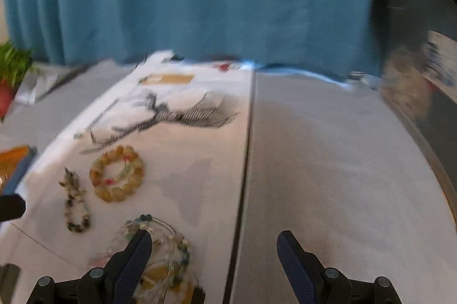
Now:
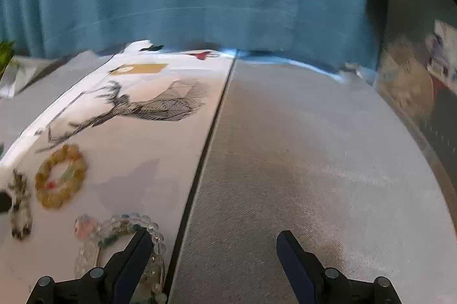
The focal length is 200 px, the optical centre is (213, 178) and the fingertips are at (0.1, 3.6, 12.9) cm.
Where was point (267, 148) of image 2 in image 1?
[294, 150]
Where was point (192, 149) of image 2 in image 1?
[237, 151]
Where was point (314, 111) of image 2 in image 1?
[327, 118]
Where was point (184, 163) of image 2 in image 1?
[233, 162]
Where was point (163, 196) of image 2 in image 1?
[220, 190]
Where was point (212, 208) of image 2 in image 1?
[259, 201]
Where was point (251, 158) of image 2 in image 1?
[283, 159]
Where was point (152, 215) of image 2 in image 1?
[212, 207]
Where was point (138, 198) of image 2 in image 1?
[198, 191]
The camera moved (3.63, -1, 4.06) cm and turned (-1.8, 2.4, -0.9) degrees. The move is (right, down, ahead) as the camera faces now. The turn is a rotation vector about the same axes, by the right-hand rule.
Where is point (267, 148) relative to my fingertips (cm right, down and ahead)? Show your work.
In image 1: (294, 150)
Lens distortion: too large to triangulate
Depth ≈ 18.3 cm
Right of the camera ≈ 5.1 cm
Down from the camera ≈ -2.8 cm
From the fingertips = (right, down, depth) - fingertips = (5.1, -2.8, 18.3) - (0.1, 3.6, 12.9) = (5.0, -6.4, 5.4) cm
Between the fingers? no
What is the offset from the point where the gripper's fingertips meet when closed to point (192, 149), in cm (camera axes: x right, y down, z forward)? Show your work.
In image 1: (237, 151)
Lens distortion: small
Without the rotation = (237, 151) rotated by (1.8, -2.4, 0.9) degrees = (229, 145)
Parallax in x = 229 - 192 = 37 px
Pixels from centre = 229 - 213 = 16 px
Depth = (focal length × move right - pixels from centre × move ahead) / parallax = (200 × 3.63 - 16 × 4.06) / 37 = (726 - 64.96) / 37 = 661.04 / 37 = 17.9 cm
Right of the camera = (x - centre x) × depth / focal length = (192 - 213) × 17.9 / 200 = -1.9 cm
Down from the camera = (y - centre y) × depth / focal length = (149 - 178) × 17.9 / 200 = -2.6 cm
From the fingertips = (right, down, depth) - fingertips = (-1.9, -2.6, 17.9) - (0.1, 3.6, 12.9) = (-2.0, -6.2, 5.0) cm
Between the fingers? no
